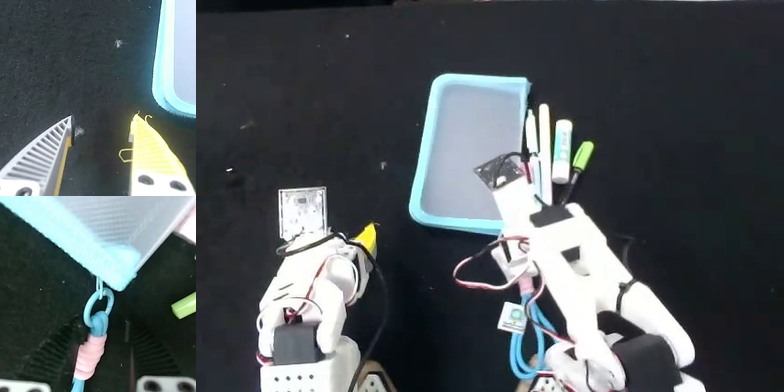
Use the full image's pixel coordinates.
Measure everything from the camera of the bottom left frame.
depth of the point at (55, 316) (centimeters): 12.6
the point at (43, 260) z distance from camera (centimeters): 11.3
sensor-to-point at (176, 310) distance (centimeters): 11.2
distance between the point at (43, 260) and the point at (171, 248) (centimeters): 6.9
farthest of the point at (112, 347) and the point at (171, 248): point at (112, 347)
